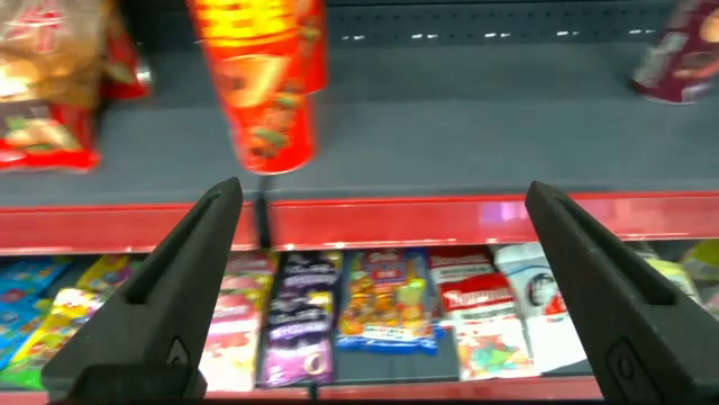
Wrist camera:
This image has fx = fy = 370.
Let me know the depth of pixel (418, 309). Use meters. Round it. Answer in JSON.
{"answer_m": 0.64}
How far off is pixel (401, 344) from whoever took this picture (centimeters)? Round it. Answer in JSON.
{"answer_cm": 61}
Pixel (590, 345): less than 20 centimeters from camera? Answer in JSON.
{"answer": true}
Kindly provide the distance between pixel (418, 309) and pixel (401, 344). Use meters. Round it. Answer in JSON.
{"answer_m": 0.07}
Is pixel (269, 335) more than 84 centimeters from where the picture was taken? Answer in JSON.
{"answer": false}
